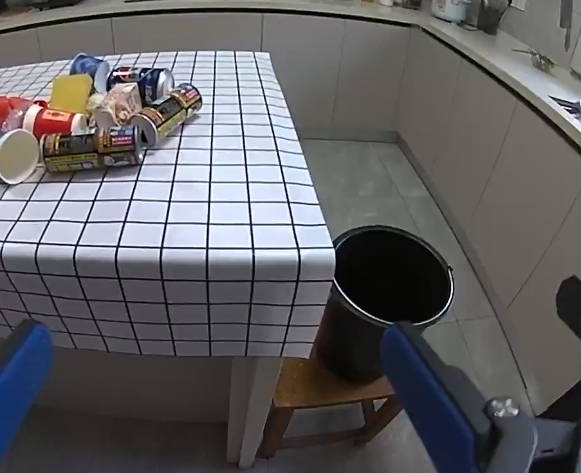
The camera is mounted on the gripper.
How far do you reckon point (470, 327) is from point (193, 38)?
a. 1844 mm
b. 3866 mm
a

I want to know how far point (295, 397) is from the camera.
a. 2108 mm
b. 743 mm
c. 1052 mm
d. 1489 mm
b

From the camera, how far is point (470, 327)?
a. 1439 mm
b. 2148 mm
c. 646 mm
d. 964 mm
a

In terms of depth, which comes first from the camera: point (540, 207) or point (95, 399)?
a. point (95, 399)
b. point (540, 207)
a

What's the range from the camera to point (342, 24)?
a. 2689 mm
b. 1827 mm
b

I'd like the distance from the camera to point (341, 464).
a. 650 mm
b. 1025 mm
b

